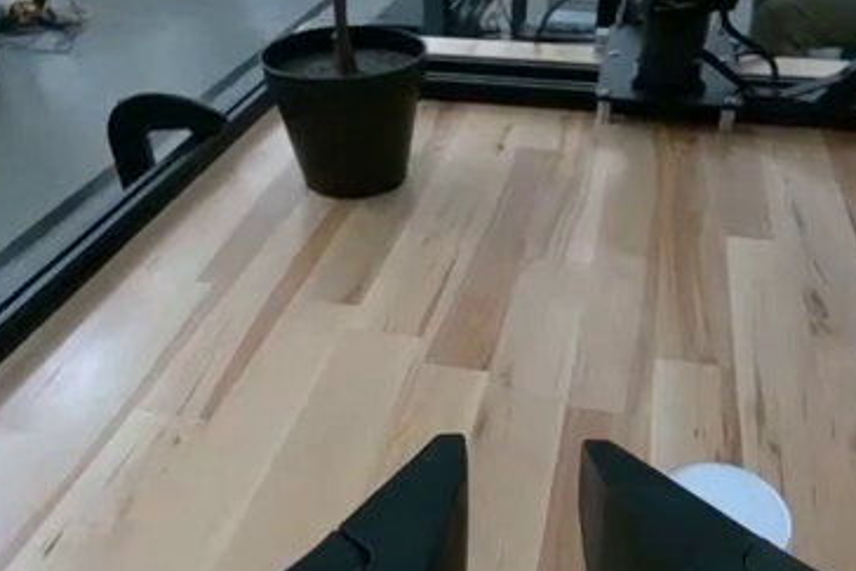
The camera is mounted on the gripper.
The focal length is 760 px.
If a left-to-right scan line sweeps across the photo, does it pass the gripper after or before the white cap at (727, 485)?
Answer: before
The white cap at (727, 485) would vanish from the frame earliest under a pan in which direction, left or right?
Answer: left
